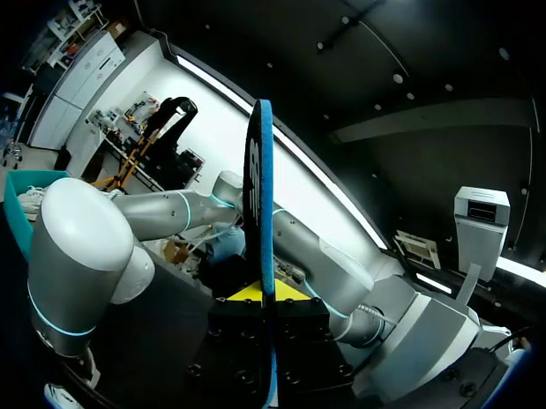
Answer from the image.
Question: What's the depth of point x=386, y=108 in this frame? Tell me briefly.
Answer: Measured from the camera, point x=386, y=108 is 163 centimetres away.

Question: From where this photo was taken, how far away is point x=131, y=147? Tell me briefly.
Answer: Point x=131, y=147 sits 205 centimetres from the camera.

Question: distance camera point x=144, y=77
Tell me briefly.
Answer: Point x=144, y=77 appears at a camera distance of 224 centimetres.

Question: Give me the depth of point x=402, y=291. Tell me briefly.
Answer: From where the picture was taken, point x=402, y=291 is about 39 centimetres away.

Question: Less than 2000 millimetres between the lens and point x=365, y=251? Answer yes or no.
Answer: No

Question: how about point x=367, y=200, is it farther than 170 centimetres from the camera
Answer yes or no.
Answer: Yes

